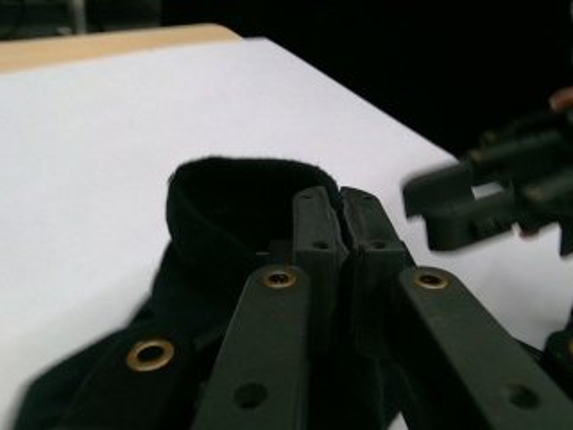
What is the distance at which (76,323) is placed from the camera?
0.22m

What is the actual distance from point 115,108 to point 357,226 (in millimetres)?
340

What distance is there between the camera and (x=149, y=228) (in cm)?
27.9

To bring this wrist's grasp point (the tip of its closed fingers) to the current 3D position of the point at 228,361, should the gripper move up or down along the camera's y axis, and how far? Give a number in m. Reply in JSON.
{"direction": "down", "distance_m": 0.018}

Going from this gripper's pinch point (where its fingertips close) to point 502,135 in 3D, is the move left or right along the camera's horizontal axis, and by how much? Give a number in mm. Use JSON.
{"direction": "right", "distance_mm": 110}

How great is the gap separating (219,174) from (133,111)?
0.28m

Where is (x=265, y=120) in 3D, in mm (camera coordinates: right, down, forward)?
(-21, -101, 418)

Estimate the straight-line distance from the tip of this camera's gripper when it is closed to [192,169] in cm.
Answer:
5.5

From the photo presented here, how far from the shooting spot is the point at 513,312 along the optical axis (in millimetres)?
308

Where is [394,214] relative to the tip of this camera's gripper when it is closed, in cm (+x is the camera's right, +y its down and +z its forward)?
(8.6, -0.3, 24.8)

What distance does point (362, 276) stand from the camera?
83 millimetres

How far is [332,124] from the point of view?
449 millimetres

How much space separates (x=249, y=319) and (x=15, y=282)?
22.3 cm

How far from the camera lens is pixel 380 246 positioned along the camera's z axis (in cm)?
8.4

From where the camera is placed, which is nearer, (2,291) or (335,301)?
(335,301)

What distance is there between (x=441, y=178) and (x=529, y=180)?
0.156 feet

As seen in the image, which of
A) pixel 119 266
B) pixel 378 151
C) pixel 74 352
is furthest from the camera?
pixel 378 151

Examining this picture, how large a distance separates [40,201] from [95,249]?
0.06 m

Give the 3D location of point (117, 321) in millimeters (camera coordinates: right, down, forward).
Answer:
(-96, 61, 226)

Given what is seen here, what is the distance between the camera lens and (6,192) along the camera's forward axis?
0.888 feet

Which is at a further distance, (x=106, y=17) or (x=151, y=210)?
(x=106, y=17)

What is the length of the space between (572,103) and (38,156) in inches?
14.14

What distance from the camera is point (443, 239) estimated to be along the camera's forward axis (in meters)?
0.18

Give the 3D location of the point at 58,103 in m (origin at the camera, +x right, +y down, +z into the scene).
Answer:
(-0.201, -0.099, 0.351)

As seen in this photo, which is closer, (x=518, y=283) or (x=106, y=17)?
(x=518, y=283)

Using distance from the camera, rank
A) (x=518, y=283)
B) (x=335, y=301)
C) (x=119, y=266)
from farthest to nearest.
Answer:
(x=518, y=283)
(x=119, y=266)
(x=335, y=301)

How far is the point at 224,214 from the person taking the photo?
14.3 centimetres
